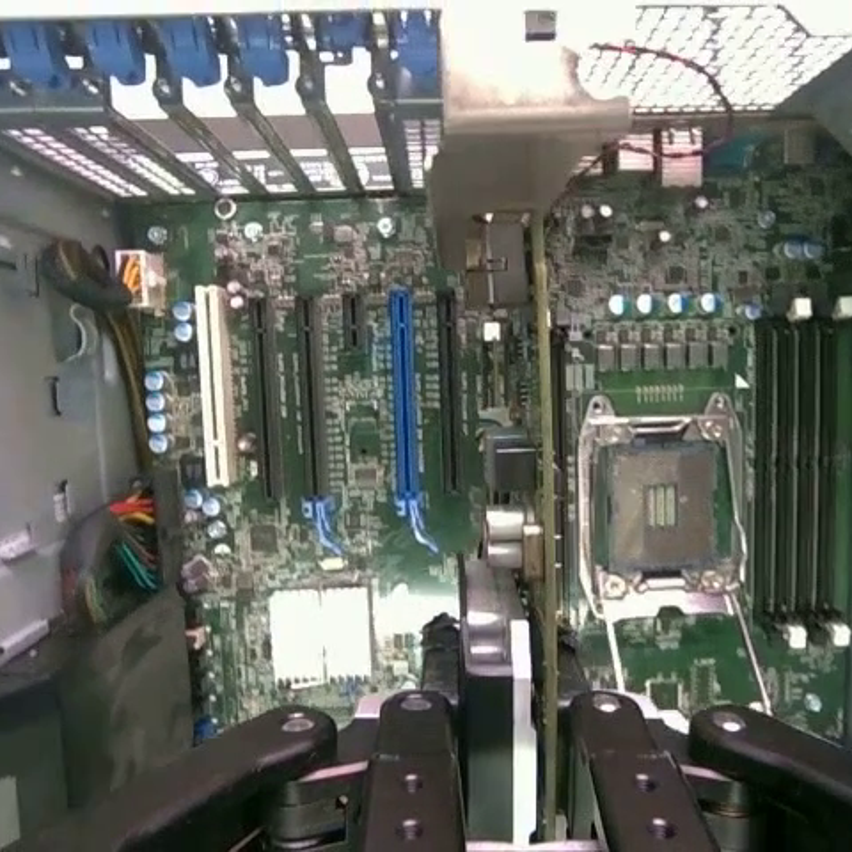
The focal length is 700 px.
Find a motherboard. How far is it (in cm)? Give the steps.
Location: (336, 394)
Edge pixels: (156, 457), (848, 448)
Size in pixels = √((848 - 156)² + (457 - 448)²) = 692 px
True size ≈ 31.6 cm
Distance = focal length × true size / size in pixels = 700 × 31.6 / 692 = 32.0 cm
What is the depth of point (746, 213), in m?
0.31
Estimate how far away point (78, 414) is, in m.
0.27
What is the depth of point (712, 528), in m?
0.32
